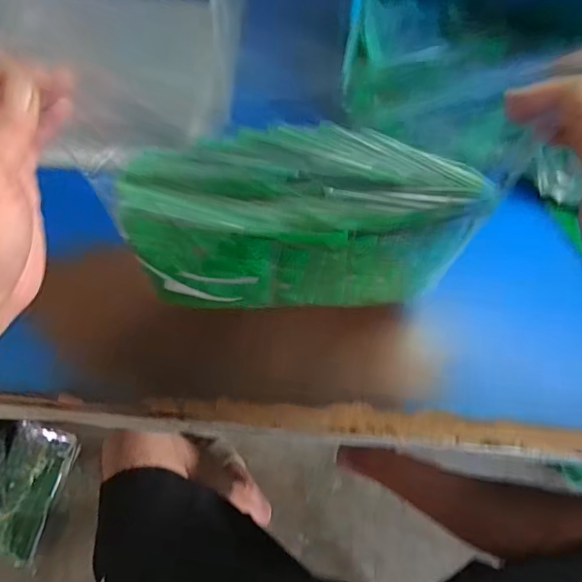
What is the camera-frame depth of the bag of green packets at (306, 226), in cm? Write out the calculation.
Edge pixels: (115, 212), (495, 204)
True span across the line of sight ≈ 28.8 cm
Span in pixels = sqrt((495 - 115)^2 + (212 - 204)^2) = 380 px
Focal length ≈ 460 px
Depth = focal length * true span / span in pixels = 460 * 28.8 / 380 = 34.9 cm
